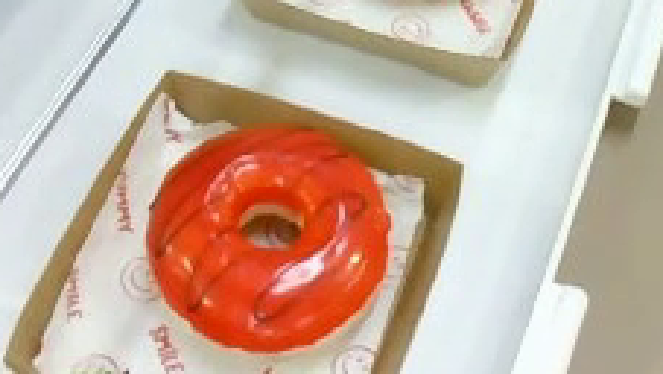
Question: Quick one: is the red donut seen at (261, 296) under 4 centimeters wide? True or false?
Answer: False.

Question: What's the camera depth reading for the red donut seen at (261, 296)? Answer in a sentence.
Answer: It's roughly 36.7 centimeters from the lens.

